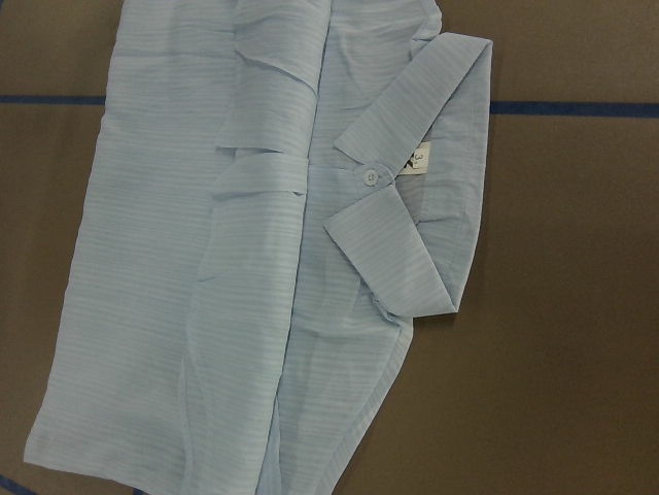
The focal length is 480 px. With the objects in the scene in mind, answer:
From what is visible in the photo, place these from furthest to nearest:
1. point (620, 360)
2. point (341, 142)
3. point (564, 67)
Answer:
point (341, 142) > point (564, 67) > point (620, 360)

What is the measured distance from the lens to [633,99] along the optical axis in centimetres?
31.0

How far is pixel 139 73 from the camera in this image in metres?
0.469

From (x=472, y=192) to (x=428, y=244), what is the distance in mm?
47

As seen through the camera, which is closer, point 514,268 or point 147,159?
point 514,268

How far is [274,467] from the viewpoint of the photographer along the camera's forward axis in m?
0.347

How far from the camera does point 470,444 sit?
0.310 metres

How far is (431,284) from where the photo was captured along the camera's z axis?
0.328m

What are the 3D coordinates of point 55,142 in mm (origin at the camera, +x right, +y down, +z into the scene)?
(-294, -110, 506)

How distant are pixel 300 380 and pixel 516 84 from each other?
0.876ft

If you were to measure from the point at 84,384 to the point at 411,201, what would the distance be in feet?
1.084

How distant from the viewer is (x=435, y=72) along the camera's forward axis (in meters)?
0.356

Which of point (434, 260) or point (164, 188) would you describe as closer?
point (434, 260)

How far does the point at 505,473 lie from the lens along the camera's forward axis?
0.981 ft

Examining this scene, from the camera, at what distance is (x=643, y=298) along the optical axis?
289 mm

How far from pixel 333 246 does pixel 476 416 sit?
0.156 meters

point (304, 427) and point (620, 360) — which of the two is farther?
point (304, 427)

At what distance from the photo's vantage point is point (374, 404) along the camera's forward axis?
336 mm

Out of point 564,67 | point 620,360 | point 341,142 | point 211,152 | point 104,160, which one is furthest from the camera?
point 104,160

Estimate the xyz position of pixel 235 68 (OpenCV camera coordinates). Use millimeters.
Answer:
(-87, -161, 432)

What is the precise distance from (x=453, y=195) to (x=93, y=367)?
1.138ft

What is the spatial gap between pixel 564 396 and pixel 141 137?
1.361 feet

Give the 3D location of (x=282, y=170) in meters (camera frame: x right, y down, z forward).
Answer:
(-0.038, -0.060, 0.380)
